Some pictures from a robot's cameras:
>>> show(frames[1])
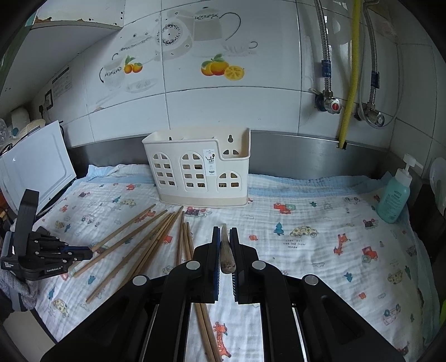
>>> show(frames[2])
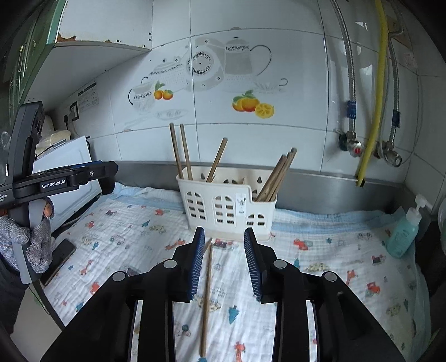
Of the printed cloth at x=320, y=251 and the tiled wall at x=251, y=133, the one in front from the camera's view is the printed cloth.
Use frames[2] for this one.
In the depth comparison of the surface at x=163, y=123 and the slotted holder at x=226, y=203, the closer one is the slotted holder at x=226, y=203.
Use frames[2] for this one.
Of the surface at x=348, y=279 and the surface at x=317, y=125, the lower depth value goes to the surface at x=348, y=279.
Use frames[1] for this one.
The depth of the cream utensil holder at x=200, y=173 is two hundred ninety-seven millimetres.
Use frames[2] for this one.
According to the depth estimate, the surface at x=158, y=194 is five hundred two millimetres from the camera.
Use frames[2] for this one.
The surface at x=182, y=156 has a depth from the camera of four hundred eighty-three millimetres.
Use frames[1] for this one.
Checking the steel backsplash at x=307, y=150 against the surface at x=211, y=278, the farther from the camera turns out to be the steel backsplash at x=307, y=150.
